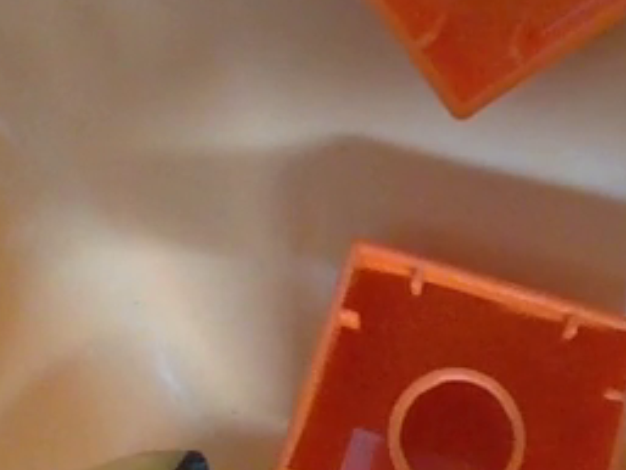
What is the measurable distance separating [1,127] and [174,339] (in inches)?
1.27

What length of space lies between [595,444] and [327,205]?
0.127 ft

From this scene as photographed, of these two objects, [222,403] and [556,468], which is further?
[222,403]

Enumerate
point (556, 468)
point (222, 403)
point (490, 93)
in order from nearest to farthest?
point (490, 93) → point (556, 468) → point (222, 403)

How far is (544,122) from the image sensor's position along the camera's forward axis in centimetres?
9.5

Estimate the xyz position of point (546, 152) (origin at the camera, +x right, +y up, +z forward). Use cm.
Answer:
(2.4, 0.9, 9.6)

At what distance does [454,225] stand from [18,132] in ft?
0.165

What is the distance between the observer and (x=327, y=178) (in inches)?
4.12

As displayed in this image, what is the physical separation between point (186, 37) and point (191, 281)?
30 millimetres

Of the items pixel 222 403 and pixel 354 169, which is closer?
pixel 354 169

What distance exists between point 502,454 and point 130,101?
5.6cm

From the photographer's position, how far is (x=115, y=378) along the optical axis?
0.392ft

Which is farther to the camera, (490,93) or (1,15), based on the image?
(1,15)

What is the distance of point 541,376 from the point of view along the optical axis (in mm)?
101

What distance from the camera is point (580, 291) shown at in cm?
10.2

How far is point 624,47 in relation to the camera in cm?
8.9

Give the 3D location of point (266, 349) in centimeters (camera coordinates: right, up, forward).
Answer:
(-0.5, -1.4, 11.8)

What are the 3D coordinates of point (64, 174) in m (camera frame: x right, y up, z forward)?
(-0.028, 0.007, 0.112)

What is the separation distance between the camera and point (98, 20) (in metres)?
0.104

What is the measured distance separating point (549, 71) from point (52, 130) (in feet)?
0.184

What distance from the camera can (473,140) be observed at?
0.098 meters

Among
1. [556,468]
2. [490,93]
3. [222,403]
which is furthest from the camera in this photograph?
[222,403]

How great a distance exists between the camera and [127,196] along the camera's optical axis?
11.3 cm
